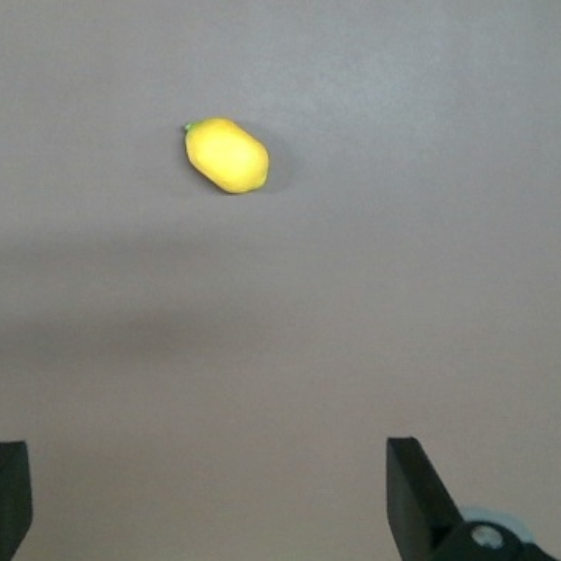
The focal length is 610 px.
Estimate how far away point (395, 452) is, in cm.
14.0
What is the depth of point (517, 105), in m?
0.616
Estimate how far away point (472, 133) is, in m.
0.619
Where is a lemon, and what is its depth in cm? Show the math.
Position in the image: (226, 154)
Edges: (187, 125), (264, 183)
Size in pixels = sqrt((264 - 187)^2 + (183 - 125)^2) = 96 px
Physical size ≈ 9.3 cm
Distance = focal length * physical size / size in pixels = 610 * 9.3 / 96 = 59.1 cm
